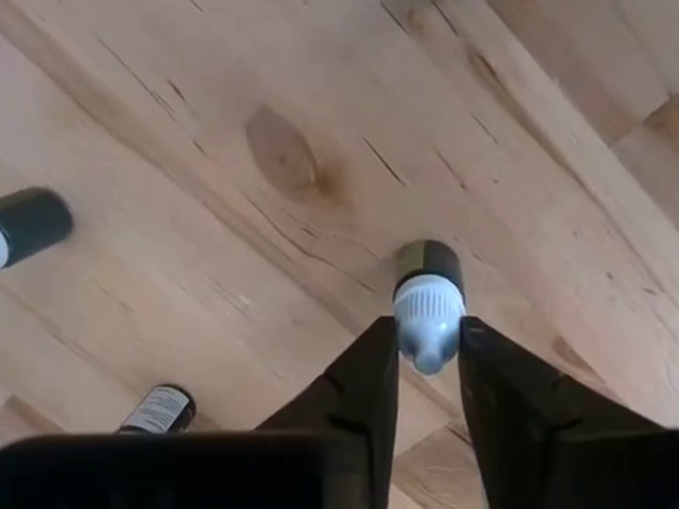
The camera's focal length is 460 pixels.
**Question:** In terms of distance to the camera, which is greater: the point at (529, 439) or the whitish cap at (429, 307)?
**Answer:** The whitish cap at (429, 307)

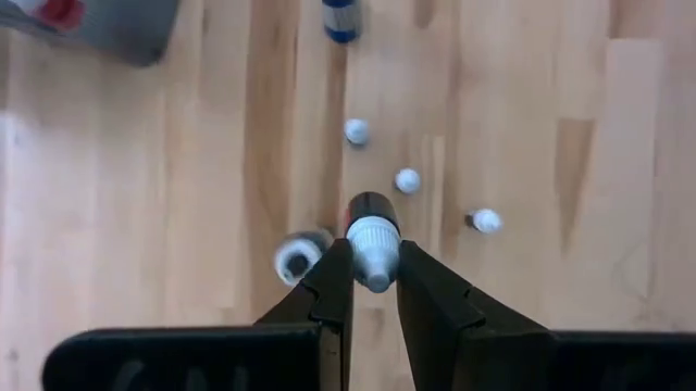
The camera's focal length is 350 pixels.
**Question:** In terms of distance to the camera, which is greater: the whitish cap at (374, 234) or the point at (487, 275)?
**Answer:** The point at (487, 275)

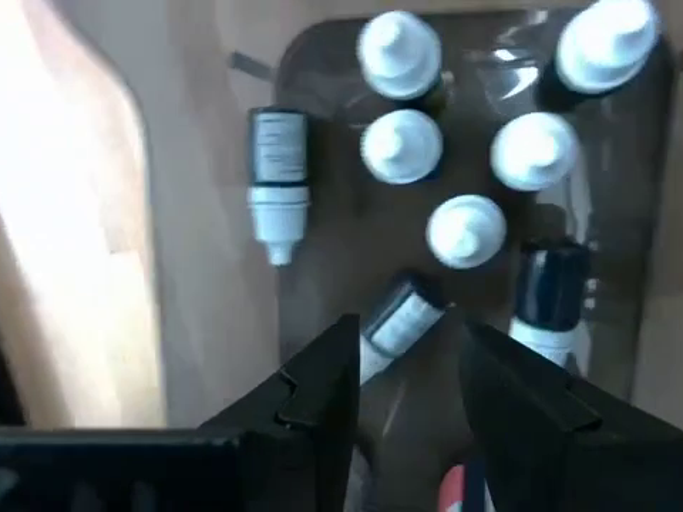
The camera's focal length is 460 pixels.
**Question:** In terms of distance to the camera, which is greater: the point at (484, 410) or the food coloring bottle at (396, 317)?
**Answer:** The food coloring bottle at (396, 317)

